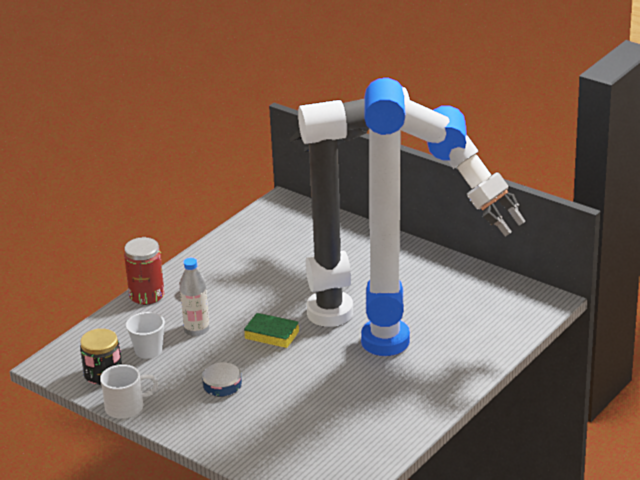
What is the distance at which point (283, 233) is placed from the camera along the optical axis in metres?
4.189

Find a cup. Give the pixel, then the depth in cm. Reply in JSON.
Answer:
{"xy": [146, 334], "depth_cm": 372.4}

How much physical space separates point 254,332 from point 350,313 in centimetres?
22.8

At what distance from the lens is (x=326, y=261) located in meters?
3.774

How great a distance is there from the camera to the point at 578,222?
12.514 ft

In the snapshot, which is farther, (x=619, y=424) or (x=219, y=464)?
(x=619, y=424)

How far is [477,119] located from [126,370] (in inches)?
114.64

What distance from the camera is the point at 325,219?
3.712 m

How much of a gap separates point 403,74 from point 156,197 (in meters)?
1.240

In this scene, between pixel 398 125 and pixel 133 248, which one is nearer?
pixel 398 125

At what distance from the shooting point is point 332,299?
12.571 ft

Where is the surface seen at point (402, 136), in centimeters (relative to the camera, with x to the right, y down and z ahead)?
(30.0, -37.7, 618.2)

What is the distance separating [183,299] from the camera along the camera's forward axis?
3.796 meters

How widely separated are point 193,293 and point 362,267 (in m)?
0.472

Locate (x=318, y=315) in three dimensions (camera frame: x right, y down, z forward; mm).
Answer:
(-3, 171, 3836)

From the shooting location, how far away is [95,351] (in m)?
3.649

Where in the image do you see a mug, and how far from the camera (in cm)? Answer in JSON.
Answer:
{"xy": [124, 391], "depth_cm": 356.3}

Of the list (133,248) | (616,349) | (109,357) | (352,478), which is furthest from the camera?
(616,349)

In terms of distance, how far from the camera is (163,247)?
5617mm
